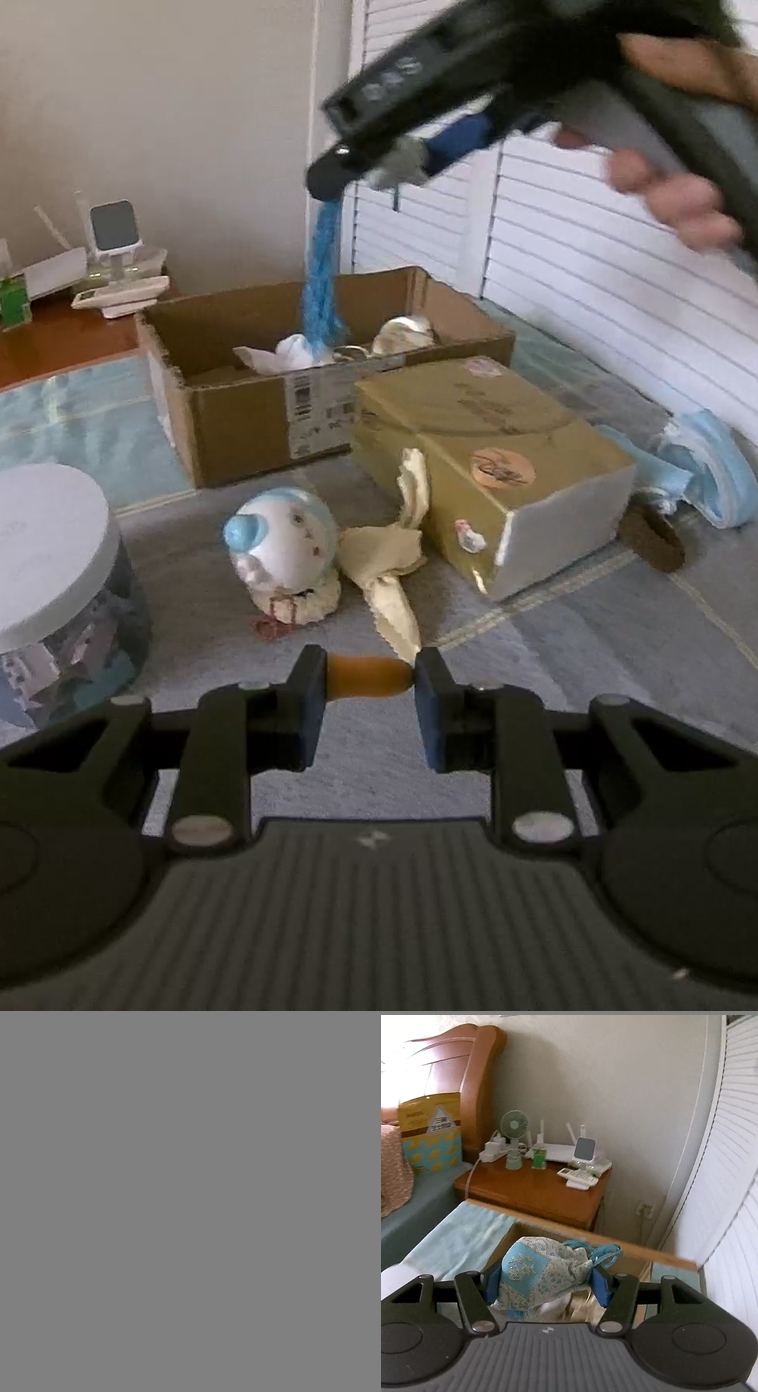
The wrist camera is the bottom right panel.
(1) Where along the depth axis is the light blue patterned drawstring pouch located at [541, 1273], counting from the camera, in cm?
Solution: 11.4 cm
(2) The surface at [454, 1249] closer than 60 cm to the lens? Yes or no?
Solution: Yes
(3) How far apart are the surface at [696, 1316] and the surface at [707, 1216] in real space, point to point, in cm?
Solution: 59.8 cm
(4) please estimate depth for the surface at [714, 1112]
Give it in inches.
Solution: 23.0 in
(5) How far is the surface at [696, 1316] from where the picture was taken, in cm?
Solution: 5.7 cm
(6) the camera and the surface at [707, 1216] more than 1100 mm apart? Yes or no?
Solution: No
